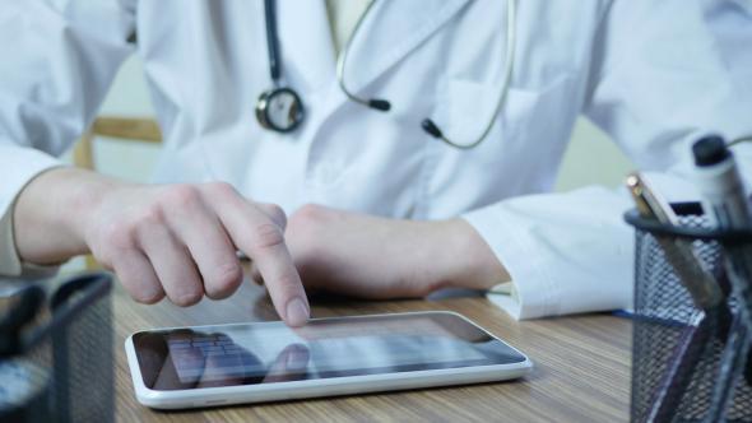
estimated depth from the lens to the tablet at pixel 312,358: 0.58 m
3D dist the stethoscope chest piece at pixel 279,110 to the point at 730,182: 0.55 m
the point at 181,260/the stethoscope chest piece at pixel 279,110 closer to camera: the point at 181,260
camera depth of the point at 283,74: 0.96 m
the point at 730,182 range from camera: 0.43 m
